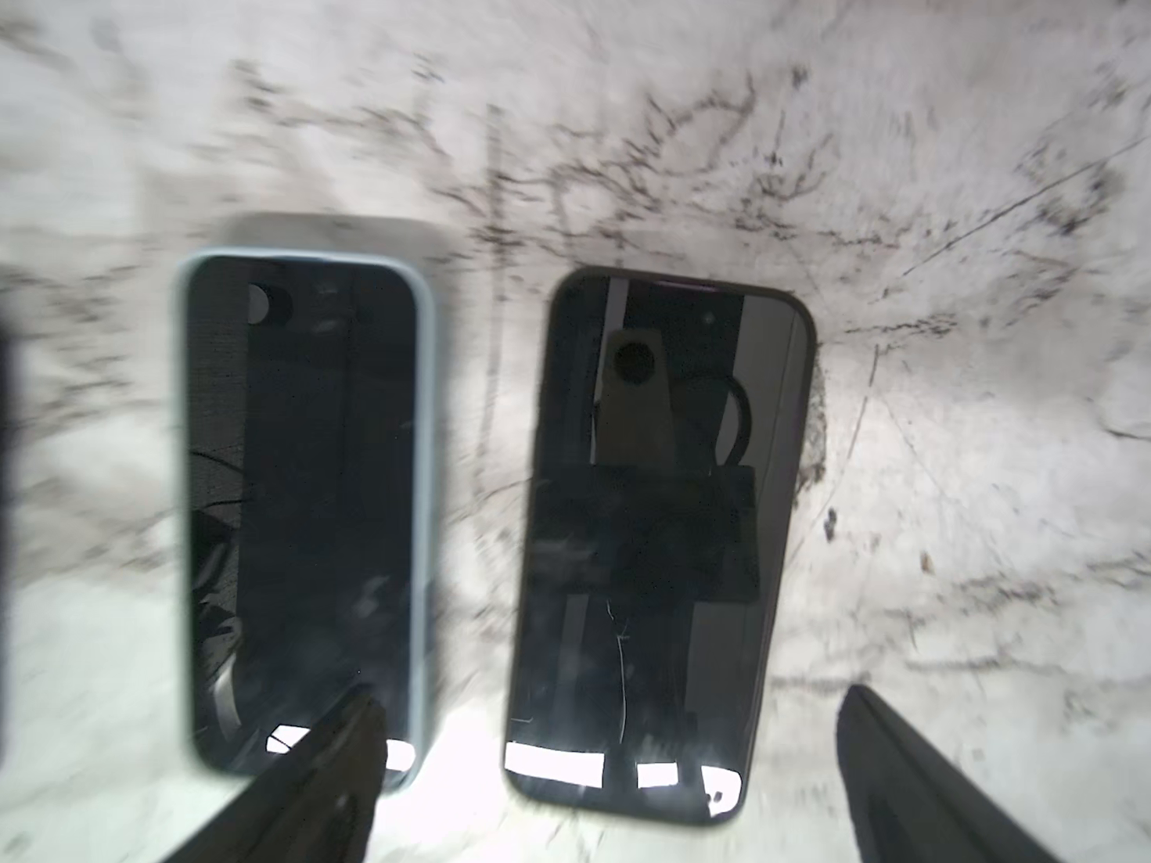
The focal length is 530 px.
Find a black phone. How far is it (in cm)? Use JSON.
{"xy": [658, 537], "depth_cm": 15.5}
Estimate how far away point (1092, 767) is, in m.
0.162
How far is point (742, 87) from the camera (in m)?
0.149
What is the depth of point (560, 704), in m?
0.162
